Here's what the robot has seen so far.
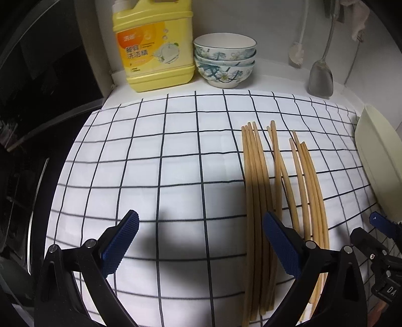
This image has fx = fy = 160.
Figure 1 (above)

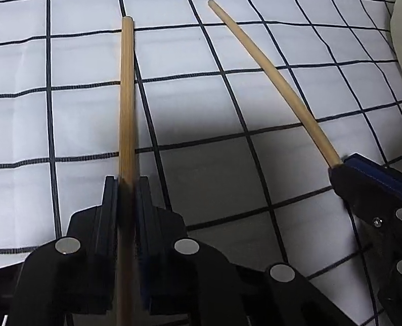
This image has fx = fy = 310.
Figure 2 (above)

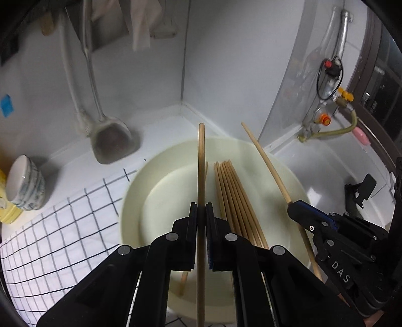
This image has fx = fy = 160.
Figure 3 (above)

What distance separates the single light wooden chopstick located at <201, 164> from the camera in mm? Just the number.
149

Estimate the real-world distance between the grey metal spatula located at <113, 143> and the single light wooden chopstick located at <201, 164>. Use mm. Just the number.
225

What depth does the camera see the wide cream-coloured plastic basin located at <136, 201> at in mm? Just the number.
211

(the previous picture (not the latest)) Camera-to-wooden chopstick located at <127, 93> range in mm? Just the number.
145

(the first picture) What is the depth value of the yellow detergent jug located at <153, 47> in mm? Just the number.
194

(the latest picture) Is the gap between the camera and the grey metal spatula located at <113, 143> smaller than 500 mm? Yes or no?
yes

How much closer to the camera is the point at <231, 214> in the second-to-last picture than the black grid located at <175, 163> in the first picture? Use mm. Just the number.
40

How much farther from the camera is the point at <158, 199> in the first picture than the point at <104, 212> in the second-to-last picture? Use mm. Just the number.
63

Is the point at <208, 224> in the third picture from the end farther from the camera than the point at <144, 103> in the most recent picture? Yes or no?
no

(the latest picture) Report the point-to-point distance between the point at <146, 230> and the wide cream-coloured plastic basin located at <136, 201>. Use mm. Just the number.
48

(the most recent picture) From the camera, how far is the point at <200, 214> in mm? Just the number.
120

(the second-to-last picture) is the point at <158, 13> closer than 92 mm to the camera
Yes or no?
no

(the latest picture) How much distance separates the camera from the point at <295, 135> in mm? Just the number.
421

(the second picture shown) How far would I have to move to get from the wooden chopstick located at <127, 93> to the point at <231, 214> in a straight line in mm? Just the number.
76

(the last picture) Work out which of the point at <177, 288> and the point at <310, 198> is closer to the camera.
point at <177, 288>

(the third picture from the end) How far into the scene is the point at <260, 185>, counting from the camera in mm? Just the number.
158

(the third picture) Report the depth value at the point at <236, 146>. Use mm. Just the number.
282

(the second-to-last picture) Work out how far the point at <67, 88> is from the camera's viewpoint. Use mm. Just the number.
139

